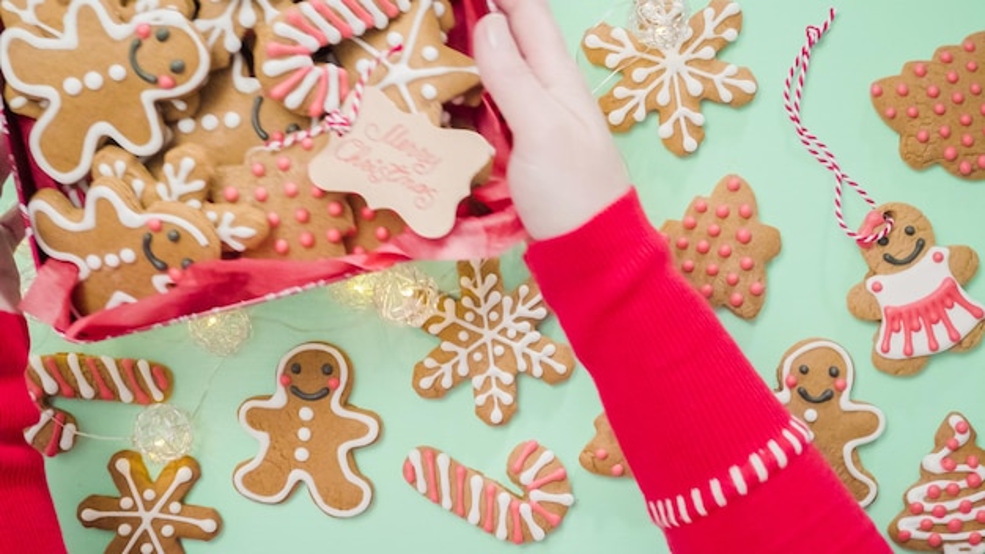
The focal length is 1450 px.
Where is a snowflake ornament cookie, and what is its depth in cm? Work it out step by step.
Location: (490, 342)
Edge pixels: (483, 421), (496, 260)
Size in the image = sqrt((496 - 483)^2 + (421 - 260)^2) = 162 px
Actual size ≈ 8.5 cm
Depth = focal length * actual size / size in the image = 1450 * 8.5 / 162 = 76.1 cm
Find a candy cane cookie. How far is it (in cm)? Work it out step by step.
Location: (496, 494)
Edge pixels: (405, 474), (570, 504)
Size in the image = sqrt((570 - 405)^2 + (504 - 474)^2) = 168 px
Actual size ≈ 8.8 cm
Depth = focal length * actual size / size in the image = 1450 * 8.8 / 168 = 76.0 cm
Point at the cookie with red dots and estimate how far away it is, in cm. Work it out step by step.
Location: (726, 247)
Edge pixels: (715, 188), (745, 318)
Size in the image = sqrt((745 - 715)^2 + (318 - 188)^2) = 133 px
Actual size ≈ 7.0 cm
Depth = focal length * actual size / size in the image = 1450 * 7.0 / 133 = 76.3 cm
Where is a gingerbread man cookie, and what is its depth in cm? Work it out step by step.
Location: (120, 241)
Edge pixels: (32, 227), (219, 255)
Size in the image = sqrt((219 - 32)^2 + (255 - 227)^2) = 189 px
Actual size ≈ 8.8 cm
Depth = focal length * actual size / size in the image = 1450 * 8.8 / 189 = 67.5 cm
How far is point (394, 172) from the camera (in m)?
0.675
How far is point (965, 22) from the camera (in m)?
0.768
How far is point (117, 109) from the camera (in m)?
0.670
